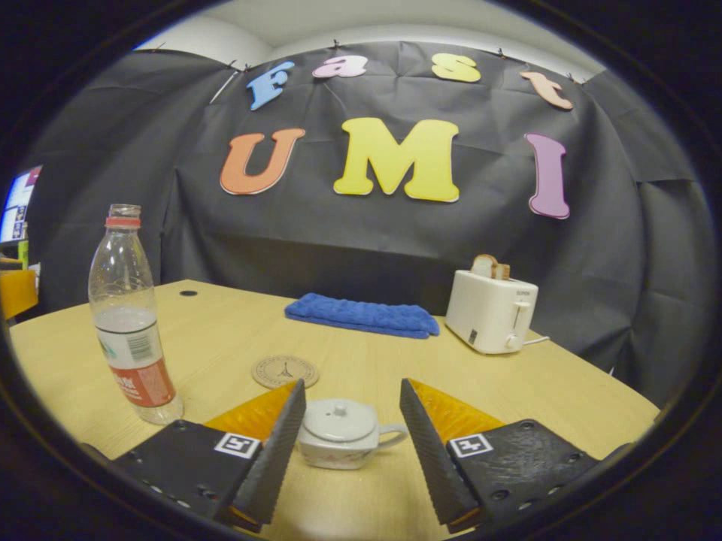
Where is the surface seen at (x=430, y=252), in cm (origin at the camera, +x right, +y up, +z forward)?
(18.6, 5.4, 62.0)

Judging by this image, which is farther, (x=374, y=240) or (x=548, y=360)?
(x=374, y=240)

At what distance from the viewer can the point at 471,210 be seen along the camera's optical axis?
22.94 inches

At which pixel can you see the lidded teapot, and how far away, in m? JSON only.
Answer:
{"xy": [343, 433], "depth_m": 0.123}

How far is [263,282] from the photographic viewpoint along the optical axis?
2.375 ft

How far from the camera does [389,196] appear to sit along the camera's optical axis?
63.8 centimetres

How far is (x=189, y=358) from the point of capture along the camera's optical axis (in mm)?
265

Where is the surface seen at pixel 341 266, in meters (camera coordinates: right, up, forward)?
(-0.054, 0.013, 0.671)

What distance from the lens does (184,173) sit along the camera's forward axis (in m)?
0.730

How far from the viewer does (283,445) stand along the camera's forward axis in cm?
7.8

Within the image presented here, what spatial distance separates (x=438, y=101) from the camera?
0.581 m

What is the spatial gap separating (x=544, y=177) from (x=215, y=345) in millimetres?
904

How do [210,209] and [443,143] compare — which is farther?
[210,209]

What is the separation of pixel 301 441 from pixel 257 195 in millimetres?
777

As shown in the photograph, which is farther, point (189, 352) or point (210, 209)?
point (210, 209)

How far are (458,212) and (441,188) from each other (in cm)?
8.6

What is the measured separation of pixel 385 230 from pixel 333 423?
1.874 ft

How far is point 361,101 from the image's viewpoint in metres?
0.637
